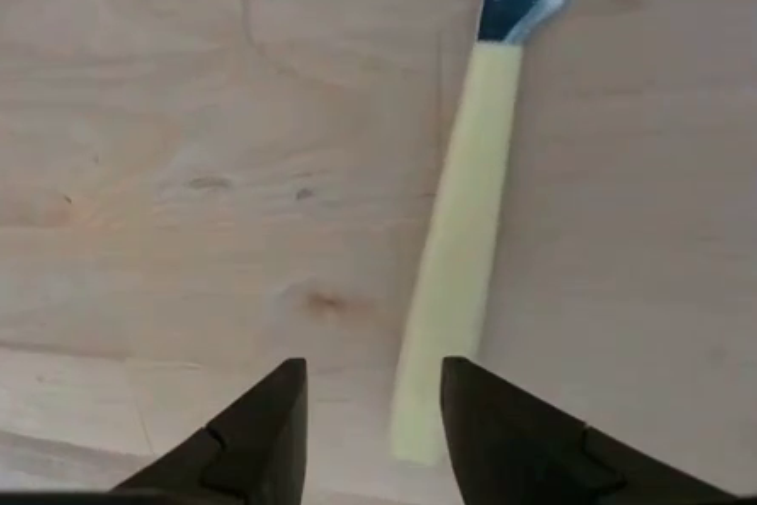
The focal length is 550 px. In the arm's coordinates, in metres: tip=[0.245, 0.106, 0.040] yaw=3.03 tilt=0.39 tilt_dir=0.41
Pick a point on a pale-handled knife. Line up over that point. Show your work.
Pale-handled knife: at (453, 300)
Spot straight below the gripper: (416, 275)
Offset right in the picture ≈ 0.011 m
Offset up in the picture ≈ -0.006 m
Picture right, in the arm's axes = (cos(yaw), sin(yaw)) = (cos(3.03), sin(3.03)) = (-0.994, 0.111)
Picture up, in the arm's axes = (-sin(yaw), cos(yaw)) = (-0.111, -0.994)
Move = offset right × picture right + offset up × picture up = 0.011 × (-0.994, 0.111) + (-0.006) × (-0.111, -0.994) = (-0.010, 0.007) m
Goal = tip + move = (0.245, 0.106) + (-0.010, 0.007) = (0.235, 0.113) m
Distance to move = √((-0.010)² + 0.007²) = 0.012 m
Lined up to begin with (within 0.02 m)? 0.012 < 0.02, so yes
